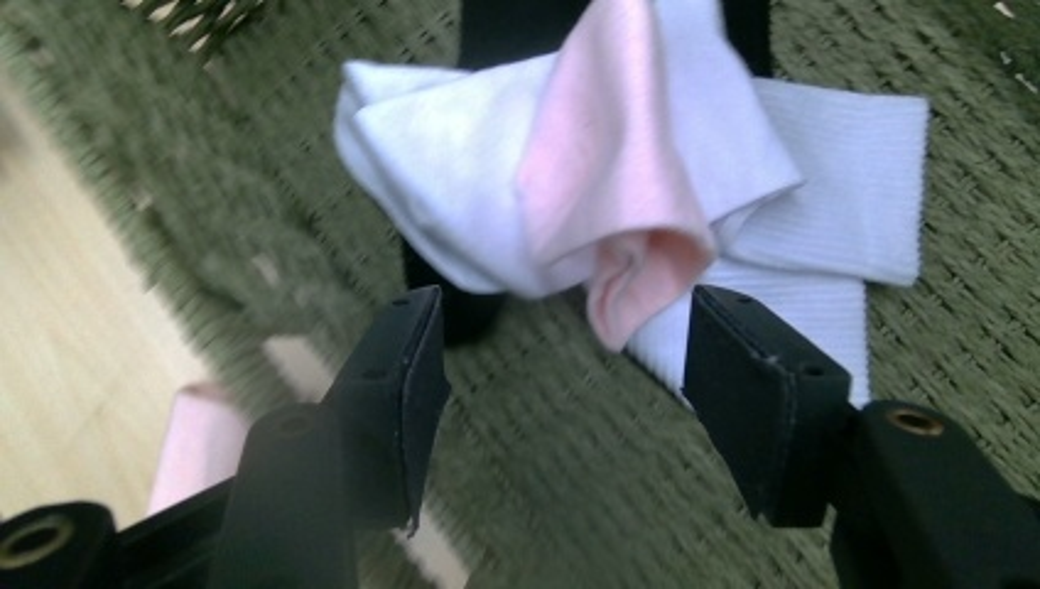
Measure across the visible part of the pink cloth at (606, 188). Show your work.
Actual span: about 9.5 cm
Edge pixels: (569, 39), (640, 323)
Apparent span = sqrt((640 - 569)^2 + (323 - 39)^2) = 293 px
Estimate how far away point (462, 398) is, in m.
0.22
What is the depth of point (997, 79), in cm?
19.8
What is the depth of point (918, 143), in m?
0.19
